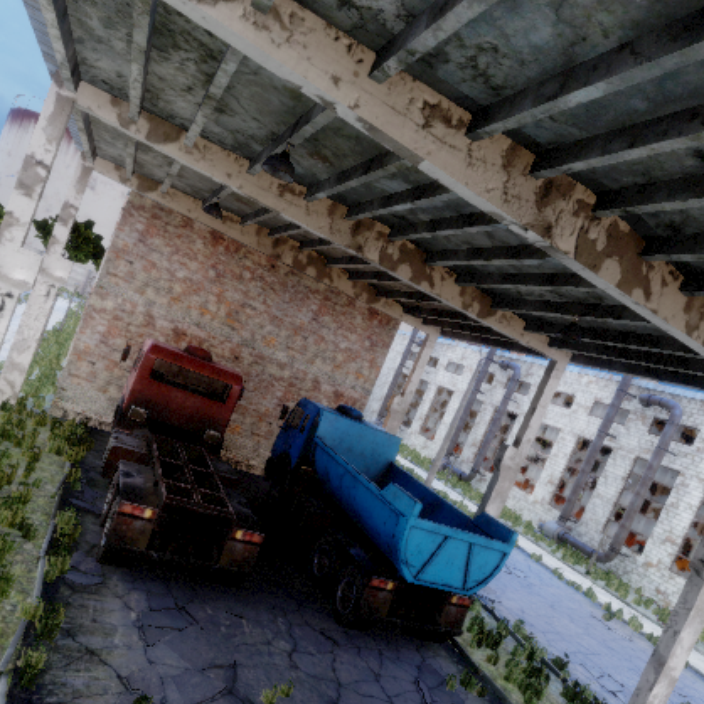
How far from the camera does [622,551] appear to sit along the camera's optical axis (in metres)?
29.8

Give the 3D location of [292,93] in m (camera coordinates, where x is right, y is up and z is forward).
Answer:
(-0.79, 3.39, 7.64)

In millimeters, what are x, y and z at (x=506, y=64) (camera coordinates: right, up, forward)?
(1442, 2632, 5368)

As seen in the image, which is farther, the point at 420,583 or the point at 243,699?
the point at 420,583

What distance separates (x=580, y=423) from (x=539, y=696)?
91.2 ft

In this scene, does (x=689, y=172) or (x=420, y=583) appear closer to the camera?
(x=689, y=172)

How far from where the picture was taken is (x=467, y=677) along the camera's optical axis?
10.4m

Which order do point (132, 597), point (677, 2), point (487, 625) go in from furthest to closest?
point (487, 625) → point (132, 597) → point (677, 2)

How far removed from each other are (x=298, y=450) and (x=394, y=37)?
12.1 meters

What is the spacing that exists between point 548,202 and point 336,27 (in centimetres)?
317

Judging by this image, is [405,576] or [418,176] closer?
[418,176]

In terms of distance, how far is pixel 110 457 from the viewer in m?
12.2

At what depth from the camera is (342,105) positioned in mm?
5843

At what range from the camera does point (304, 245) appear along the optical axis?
18.6 meters

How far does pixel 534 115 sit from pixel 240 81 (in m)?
4.32

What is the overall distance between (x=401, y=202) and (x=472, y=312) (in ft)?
16.1

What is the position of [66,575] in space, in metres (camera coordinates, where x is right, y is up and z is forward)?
(-4.85, -3.82, 8.80)

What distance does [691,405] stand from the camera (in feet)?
98.8

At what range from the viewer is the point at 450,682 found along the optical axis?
32.7 ft

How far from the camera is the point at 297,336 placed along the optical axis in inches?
800

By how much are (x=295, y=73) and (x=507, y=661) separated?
12.7 m

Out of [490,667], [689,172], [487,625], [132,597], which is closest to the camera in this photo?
[689,172]

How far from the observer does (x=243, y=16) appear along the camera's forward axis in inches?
211
